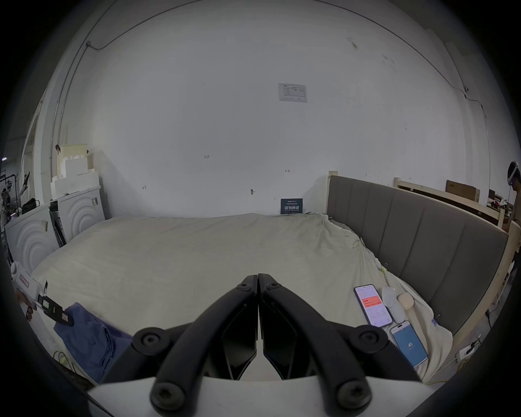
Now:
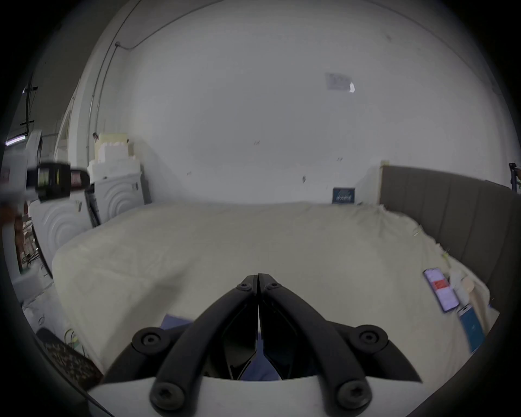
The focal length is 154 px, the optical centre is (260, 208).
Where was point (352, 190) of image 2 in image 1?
[300, 200]
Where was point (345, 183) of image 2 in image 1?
[293, 194]
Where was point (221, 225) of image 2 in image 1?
[170, 243]
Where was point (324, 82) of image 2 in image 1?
[276, 95]
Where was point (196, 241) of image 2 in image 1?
[148, 261]
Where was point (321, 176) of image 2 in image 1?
[269, 188]
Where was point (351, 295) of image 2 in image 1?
hidden
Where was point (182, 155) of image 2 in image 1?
[137, 169]
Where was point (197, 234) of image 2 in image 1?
[149, 253]
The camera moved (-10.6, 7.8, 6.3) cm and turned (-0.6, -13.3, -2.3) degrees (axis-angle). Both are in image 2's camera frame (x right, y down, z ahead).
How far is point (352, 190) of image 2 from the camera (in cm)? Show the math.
Same point in image 1: (300, 200)
Lens distortion: too large to triangulate
Depth by eye ~ 102.6 cm
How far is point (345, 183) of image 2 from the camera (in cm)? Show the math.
Same point in image 1: (293, 194)
Lens distortion: too large to triangulate
Depth by eye ~ 102.6 cm
